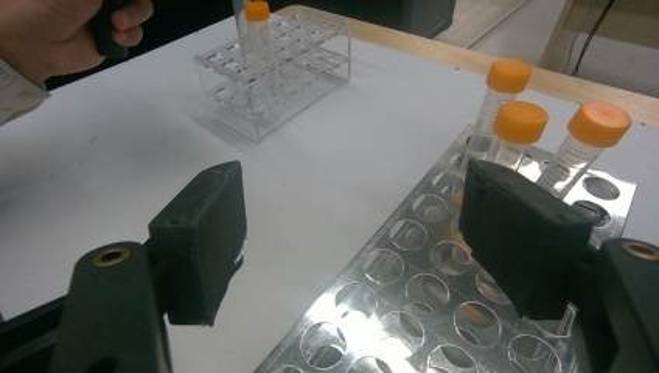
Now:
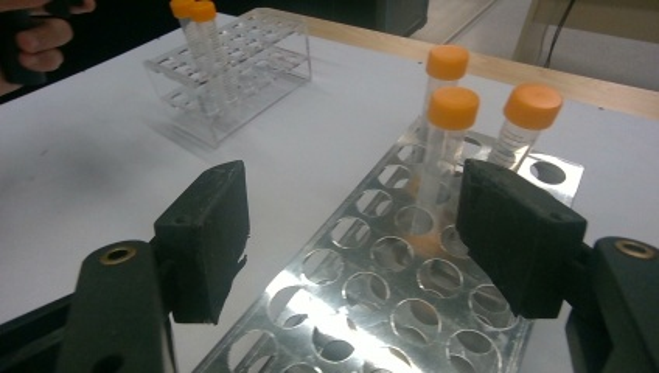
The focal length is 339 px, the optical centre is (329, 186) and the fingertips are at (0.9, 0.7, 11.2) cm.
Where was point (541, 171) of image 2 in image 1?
[595, 187]
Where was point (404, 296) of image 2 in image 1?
[465, 299]
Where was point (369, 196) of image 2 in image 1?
[425, 201]
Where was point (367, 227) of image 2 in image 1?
[424, 231]
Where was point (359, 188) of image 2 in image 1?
[415, 193]
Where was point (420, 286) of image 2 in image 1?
[479, 290]
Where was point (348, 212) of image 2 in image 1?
[405, 215]
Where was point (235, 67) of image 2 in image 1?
[281, 66]
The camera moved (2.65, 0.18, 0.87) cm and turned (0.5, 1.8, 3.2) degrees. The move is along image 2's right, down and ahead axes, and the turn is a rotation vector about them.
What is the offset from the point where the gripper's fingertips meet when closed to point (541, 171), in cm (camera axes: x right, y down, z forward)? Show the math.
In image 1: (595, 187)
Lens distortion: small
Without the rotation = (595, 187) rotated by (-0.5, -1.8, -3.2) degrees = (578, 176)
Parallax in x = 578 - 541 = 37 px
Pixels from centre = 578 - 329 = 249 px
Depth = (focal length * move right - pixels from centre * move ahead) / parallax = (339 * 2.65 - 249 * 0.87) / 37 = (898.35 - 216.63) / 37 = 681.72 / 37 = 18.4 cm
Right of the camera = (x - centre x) * depth / focal length = (541 - 329) * 18.4 / 339 = 11.5 cm
Down from the camera = (y - centre y) * depth / focal length = (171 - 186) * 18.4 / 339 = -0.8 cm
Offset = (right, down, depth) - fingertips = (11.5, -0.8, 18.4) - (0.9, 0.7, 11.2) = (10.6, -1.5, 7.2) cm
Is that point where the fingertips would close? no
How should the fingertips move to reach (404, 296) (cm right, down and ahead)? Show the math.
In image 1: (465, 299)
Lens distortion: small
Without the rotation = (465, 299) rotated by (-0.5, -1.8, -3.2) degrees = (459, 293)
Parallax in x = 459 - 404 = 55 px
Pixels from centre = 459 - 329 = 130 px
Depth = (focal length * move right - pixels from centre * move ahead) / parallax = (339 * 2.65 - 130 * 0.87) / 55 = (898.35 - 113.1) / 55 = 785.25 / 55 = 14.3 cm
Right of the camera = (x - centre x) * depth / focal length = (404 - 329) * 14.3 / 339 = 3.2 cm
Down from the camera = (y - centre y) * depth / focal length = (296 - 186) * 14.3 / 339 = 4.6 cm
Offset = (right, down, depth) - fingertips = (3.2, 4.6, 14.3) - (0.9, 0.7, 11.2) = (2.3, 3.9, 3.1) cm
Is that point where the fingertips would close? no
